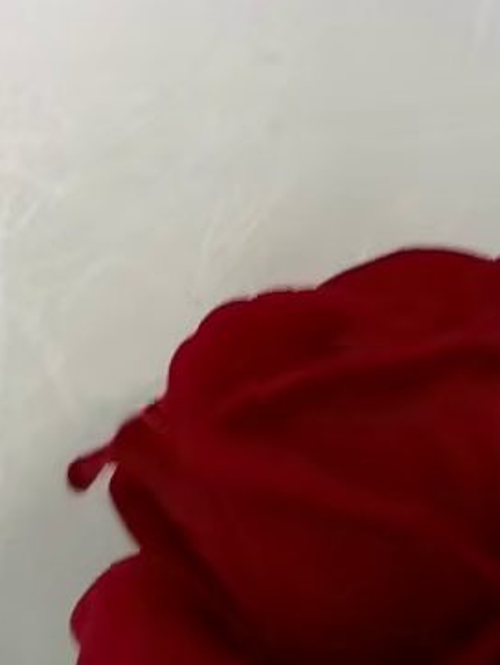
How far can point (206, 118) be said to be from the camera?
0.402ft

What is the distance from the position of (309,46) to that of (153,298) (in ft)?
0.17

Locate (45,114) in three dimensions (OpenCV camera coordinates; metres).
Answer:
(-0.032, -0.034, 0.120)

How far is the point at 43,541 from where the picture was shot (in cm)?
10.8

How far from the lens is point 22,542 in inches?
4.24

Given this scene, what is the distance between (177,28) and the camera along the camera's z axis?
0.410ft

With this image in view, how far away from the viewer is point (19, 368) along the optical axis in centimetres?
11.2

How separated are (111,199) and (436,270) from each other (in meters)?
0.05

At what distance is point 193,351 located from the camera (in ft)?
0.37

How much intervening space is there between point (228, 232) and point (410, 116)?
1.50 inches

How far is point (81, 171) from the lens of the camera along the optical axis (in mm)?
119

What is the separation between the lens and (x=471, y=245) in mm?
123

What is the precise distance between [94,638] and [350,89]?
3.88 inches

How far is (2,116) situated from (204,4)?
0.04m

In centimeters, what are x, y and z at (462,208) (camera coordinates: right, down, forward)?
(3.6, -2.1, 12.5)

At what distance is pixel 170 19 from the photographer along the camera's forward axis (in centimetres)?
12.5

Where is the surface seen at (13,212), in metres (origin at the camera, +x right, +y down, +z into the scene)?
(-0.037, -0.019, 0.117)

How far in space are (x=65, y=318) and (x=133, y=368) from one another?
0.043 ft
